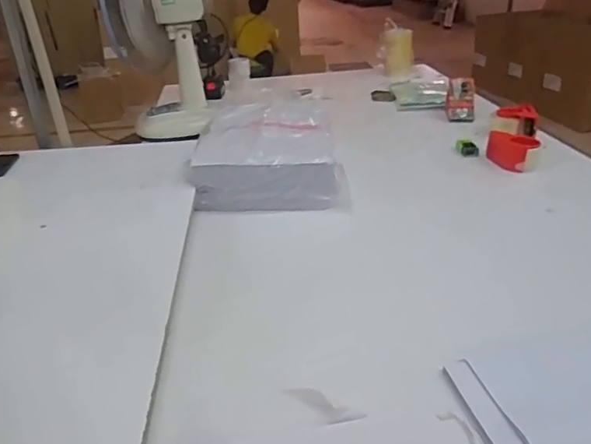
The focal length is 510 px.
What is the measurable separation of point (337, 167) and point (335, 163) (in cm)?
1.1

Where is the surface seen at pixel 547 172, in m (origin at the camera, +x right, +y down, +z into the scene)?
(0.602, -0.118, 1.239)

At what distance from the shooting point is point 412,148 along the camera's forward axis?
1.55 metres

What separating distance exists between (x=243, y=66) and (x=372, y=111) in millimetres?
602

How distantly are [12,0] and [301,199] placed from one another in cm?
90.1

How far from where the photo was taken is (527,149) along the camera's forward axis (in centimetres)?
128.3

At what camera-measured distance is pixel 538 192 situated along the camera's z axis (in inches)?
47.17

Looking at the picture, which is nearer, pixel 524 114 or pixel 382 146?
pixel 524 114

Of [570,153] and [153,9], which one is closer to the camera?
[570,153]

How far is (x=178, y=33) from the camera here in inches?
62.99

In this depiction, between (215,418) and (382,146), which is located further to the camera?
(382,146)

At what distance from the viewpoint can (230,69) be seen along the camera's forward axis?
209.4cm

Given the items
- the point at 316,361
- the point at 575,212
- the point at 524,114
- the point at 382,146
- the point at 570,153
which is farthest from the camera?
the point at 382,146

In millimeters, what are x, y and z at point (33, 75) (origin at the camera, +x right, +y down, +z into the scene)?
(-718, -399, 1385)

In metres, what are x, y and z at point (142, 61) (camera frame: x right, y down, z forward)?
(-0.467, -0.491, 1.554)

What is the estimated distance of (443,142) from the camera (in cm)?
152.5

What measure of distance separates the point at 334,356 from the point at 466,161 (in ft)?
2.72

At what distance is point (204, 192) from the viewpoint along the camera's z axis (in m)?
1.17

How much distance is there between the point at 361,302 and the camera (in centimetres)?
86.4

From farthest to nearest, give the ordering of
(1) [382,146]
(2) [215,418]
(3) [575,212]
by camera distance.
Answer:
1. (1) [382,146]
2. (3) [575,212]
3. (2) [215,418]

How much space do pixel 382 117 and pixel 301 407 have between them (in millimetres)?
1318

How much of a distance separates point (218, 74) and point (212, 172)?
99.2cm

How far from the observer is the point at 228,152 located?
1198 mm
